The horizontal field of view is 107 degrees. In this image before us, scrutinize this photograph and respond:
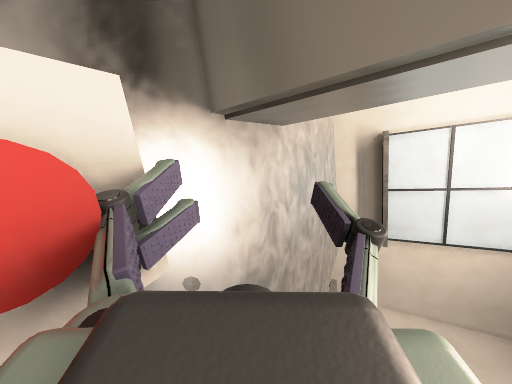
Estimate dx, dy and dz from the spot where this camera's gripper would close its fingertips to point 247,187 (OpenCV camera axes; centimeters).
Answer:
(-0.6, -0.9, 12.5)

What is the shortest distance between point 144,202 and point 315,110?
22.9cm

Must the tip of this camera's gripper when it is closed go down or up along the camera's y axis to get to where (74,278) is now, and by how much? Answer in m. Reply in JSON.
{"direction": "down", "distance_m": 0.036}

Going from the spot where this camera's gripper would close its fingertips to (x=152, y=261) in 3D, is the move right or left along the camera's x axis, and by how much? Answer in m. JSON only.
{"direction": "left", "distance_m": 0.051}

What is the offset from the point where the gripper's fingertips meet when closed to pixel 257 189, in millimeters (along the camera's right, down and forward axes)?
(8, -7, 148)

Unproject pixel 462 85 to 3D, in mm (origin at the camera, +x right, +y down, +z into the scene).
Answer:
(233, -120, 213)

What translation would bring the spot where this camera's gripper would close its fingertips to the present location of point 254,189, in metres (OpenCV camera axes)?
(0.003, -0.007, 0.141)

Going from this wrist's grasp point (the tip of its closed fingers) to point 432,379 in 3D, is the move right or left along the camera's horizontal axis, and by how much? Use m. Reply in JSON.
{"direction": "right", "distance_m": 0.035}

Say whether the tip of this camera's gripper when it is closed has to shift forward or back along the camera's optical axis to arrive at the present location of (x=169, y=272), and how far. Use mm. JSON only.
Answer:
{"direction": "forward", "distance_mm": 23}

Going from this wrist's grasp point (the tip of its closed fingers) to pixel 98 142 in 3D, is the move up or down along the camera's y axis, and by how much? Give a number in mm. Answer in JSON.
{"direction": "up", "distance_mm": 28}

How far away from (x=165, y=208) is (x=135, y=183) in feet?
0.202

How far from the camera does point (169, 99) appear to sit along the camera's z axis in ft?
0.514

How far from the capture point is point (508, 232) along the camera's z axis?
1.919m

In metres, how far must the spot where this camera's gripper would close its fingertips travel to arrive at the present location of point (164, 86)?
0.114

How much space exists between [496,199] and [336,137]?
5.526ft

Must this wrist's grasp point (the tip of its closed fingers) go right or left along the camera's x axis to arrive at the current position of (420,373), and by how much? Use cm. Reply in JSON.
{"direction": "right", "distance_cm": 3.4}

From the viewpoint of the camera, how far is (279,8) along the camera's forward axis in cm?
14.3

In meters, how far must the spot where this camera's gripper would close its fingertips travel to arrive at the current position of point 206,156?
0.084

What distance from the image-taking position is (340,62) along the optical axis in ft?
0.437

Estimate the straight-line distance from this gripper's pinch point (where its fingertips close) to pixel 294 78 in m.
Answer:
0.102
